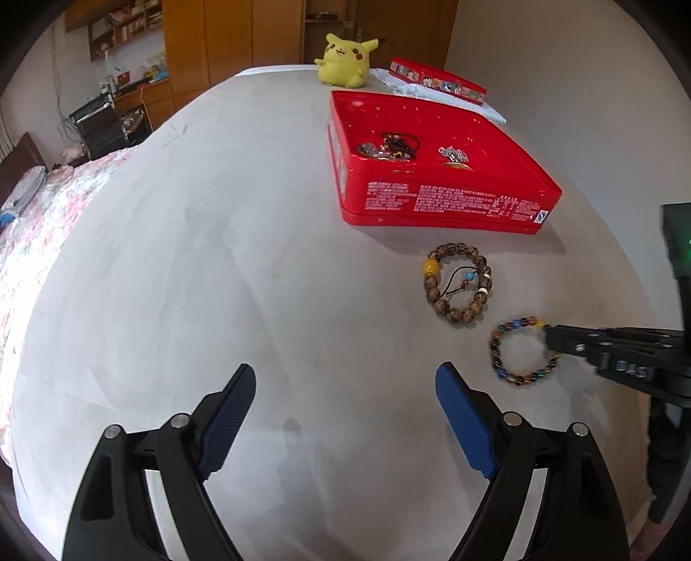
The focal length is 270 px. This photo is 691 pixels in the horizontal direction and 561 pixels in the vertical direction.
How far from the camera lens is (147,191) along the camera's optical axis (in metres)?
0.248

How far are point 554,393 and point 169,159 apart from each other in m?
0.532

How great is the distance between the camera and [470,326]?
18.4 cm

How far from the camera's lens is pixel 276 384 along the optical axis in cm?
15.0

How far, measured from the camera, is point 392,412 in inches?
5.77

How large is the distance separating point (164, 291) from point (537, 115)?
1.728 m

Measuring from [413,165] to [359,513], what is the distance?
237 millimetres

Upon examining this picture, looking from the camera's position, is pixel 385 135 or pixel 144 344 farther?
pixel 385 135

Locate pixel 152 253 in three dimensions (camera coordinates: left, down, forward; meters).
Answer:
(0.179, -0.037, 0.196)

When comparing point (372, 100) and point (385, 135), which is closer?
point (372, 100)

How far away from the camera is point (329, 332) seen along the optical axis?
17.3cm

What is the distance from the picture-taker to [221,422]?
0.249 feet

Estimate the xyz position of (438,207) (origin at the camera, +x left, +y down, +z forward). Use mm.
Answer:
(-84, -77, 219)

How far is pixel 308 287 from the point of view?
0.190 m

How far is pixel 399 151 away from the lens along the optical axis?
302 mm

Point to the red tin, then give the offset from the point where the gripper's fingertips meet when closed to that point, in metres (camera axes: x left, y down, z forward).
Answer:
[441,190], offset (-0.082, -0.123, 0.073)

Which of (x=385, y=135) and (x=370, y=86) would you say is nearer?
(x=385, y=135)

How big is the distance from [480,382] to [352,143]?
32.9 centimetres
